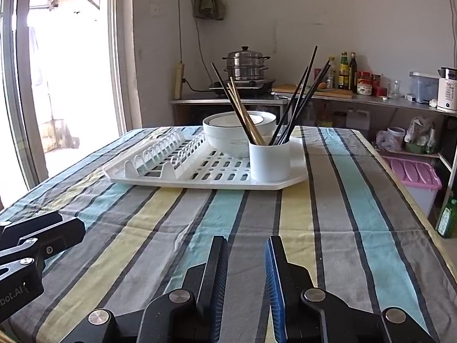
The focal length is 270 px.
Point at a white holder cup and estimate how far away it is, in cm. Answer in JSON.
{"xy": [271, 162], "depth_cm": 41.5}
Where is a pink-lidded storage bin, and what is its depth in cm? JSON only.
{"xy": [417, 175], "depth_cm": 130.1}
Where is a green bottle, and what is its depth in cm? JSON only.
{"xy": [448, 218], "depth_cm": 119.7}
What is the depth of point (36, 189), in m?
0.453
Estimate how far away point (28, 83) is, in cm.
79.7
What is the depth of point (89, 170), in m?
0.541
